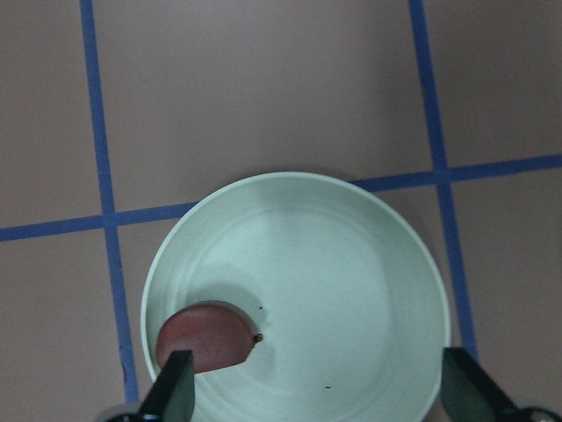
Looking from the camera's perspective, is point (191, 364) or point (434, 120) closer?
point (191, 364)

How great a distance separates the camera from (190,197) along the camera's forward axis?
292 millimetres

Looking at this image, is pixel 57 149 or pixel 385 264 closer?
pixel 385 264

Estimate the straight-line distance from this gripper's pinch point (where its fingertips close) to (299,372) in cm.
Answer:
13.3

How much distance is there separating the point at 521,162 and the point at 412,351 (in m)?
0.15

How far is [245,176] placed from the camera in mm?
289

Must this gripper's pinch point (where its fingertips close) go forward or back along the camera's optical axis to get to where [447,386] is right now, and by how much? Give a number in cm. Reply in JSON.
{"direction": "back", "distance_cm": 2.0}

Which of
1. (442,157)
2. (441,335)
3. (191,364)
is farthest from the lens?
(442,157)

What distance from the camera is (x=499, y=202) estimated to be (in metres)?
0.28

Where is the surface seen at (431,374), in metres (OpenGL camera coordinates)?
(0.093, -0.104, -0.258)

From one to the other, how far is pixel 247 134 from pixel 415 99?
0.12m

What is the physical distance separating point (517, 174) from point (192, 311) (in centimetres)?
23.5

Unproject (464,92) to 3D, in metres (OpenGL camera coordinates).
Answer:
(0.124, 0.081, -0.280)

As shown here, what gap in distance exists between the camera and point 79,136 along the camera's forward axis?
0.30 meters

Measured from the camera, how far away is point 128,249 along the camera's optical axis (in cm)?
29.5

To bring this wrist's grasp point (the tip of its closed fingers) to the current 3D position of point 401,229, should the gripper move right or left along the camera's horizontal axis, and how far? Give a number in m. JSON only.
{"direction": "right", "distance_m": 0.063}

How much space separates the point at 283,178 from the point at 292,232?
0.135 feet

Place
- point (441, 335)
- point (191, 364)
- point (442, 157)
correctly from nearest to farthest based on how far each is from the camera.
point (191, 364) < point (441, 335) < point (442, 157)

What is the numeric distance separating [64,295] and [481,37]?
1.146 feet

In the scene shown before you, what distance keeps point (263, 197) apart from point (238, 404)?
0.14 meters

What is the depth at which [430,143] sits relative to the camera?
0.28 metres

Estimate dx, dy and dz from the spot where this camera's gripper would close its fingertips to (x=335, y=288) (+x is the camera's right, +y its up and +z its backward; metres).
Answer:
(0.023, 0.004, -0.120)

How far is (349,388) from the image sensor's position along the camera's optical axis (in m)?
0.28

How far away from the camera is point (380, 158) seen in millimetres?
283

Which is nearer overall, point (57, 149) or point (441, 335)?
point (441, 335)

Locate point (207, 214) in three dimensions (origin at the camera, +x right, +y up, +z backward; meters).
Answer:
(-0.052, -0.003, -0.272)

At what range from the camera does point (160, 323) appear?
0.28m
